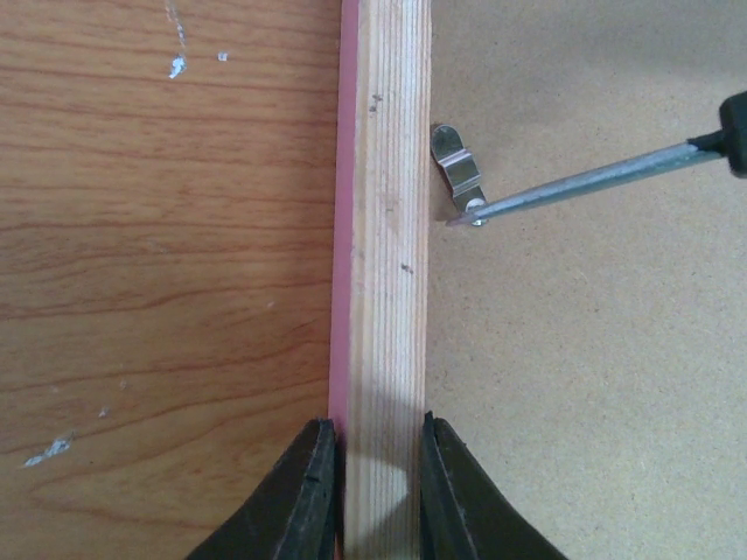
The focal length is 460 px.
In a left-to-right mirrored copy of this picture, which half holds the part of the plain brown backing board @ (587, 323): left or right? Answer in JSON.
Answer:
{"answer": "left"}
If this photo were rotated a quarter turn clockwise, which part would the plain brown backing board @ (587, 323) end up in, bottom or top? Answer in JSON.
Answer:
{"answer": "bottom"}
